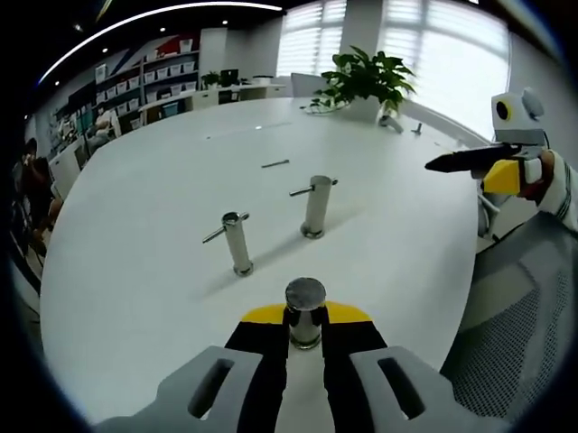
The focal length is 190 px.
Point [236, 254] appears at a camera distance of 14.3 centimetres.
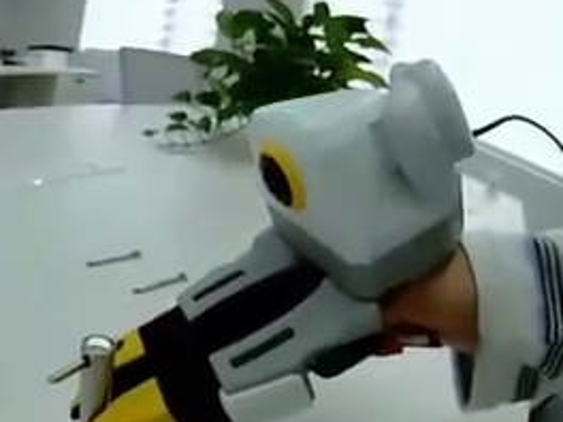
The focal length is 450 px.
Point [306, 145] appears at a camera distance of 15.0 centimetres.
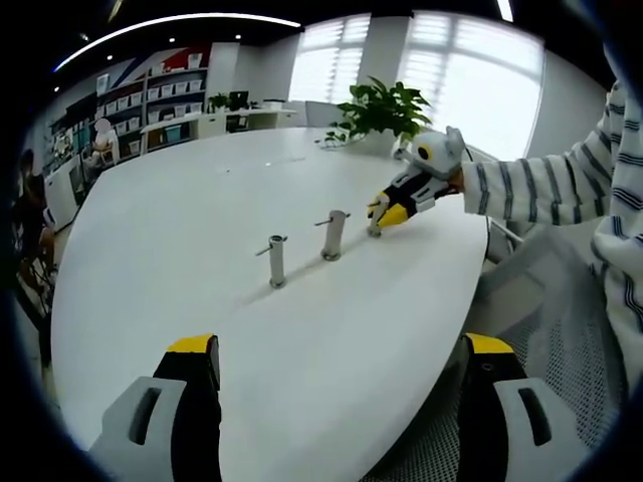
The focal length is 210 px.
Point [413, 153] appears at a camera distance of 30.5 centimetres.
